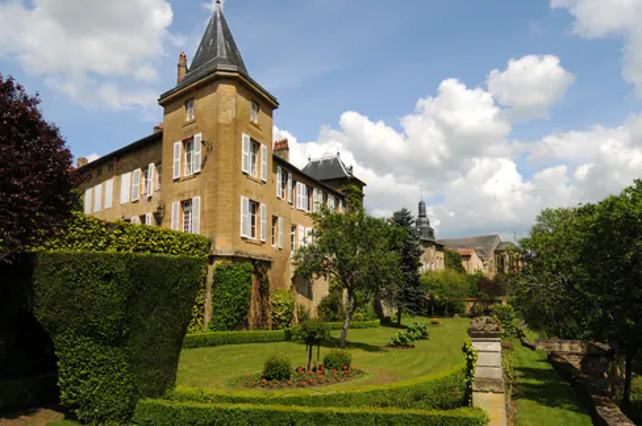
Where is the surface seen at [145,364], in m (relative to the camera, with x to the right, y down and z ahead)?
(-3.39, 2.95, 8.78)

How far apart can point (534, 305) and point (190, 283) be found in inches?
406

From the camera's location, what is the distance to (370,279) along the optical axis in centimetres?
2025

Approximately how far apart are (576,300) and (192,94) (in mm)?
19259

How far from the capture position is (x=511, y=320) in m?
30.9

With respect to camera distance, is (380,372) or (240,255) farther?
(240,255)

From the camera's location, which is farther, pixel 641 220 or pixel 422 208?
pixel 422 208

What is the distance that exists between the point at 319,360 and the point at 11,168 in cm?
1052

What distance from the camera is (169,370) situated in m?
9.24

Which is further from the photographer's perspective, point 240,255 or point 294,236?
point 294,236

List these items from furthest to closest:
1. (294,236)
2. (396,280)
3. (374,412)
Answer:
(294,236), (396,280), (374,412)

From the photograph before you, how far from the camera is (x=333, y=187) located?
3742cm

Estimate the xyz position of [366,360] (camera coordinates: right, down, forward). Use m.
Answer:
(1.68, 5.48, 16.72)

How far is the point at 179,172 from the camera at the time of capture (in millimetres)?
23069

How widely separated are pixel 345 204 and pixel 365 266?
16637mm

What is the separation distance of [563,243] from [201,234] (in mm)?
15037

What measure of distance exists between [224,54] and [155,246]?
10.5 metres

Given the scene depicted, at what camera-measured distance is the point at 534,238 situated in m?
16.5

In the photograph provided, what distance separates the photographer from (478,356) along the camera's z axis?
314 inches

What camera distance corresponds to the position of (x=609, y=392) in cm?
1284

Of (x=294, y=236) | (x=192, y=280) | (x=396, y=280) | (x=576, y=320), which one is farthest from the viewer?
(x=294, y=236)

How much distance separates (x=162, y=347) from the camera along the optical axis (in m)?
9.15

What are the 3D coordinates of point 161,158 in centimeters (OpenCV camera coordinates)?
(-870, -294, 2508)
